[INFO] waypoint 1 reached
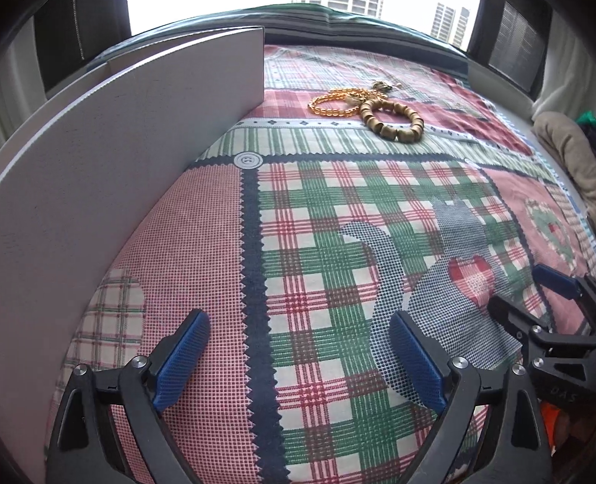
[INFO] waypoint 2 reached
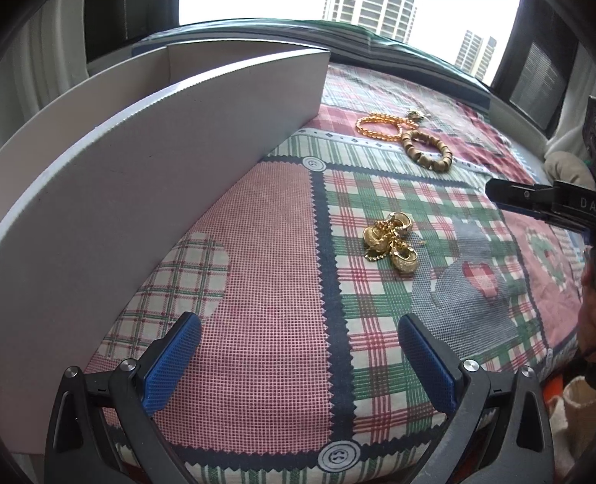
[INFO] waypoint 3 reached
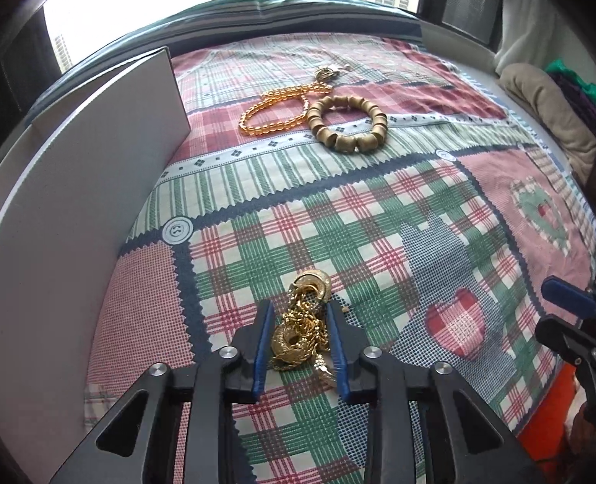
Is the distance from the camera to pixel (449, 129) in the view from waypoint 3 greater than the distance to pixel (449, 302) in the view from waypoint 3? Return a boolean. true
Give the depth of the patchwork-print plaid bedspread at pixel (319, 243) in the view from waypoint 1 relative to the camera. roughly 14.3 cm
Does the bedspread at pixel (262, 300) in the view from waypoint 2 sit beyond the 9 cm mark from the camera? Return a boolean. true
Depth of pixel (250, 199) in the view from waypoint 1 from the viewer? roughly 15.9 cm
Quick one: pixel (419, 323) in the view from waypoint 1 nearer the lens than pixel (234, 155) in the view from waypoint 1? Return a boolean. true
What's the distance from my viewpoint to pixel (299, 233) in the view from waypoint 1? roughly 14.6 cm
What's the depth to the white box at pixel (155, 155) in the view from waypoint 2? roughly 10.1 cm
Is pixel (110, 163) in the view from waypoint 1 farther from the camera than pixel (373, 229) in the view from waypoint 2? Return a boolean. false
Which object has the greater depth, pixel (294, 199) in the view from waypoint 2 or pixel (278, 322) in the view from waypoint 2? pixel (294, 199) in the view from waypoint 2
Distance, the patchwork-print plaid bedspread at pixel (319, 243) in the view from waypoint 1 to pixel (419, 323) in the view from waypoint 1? roughly 7.6 cm
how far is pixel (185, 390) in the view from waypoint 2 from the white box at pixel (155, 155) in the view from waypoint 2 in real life roughly 12.5 cm
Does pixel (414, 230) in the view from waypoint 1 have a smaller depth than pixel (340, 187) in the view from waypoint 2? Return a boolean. true
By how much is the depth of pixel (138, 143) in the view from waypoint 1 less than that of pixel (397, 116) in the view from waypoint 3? 10.1 cm
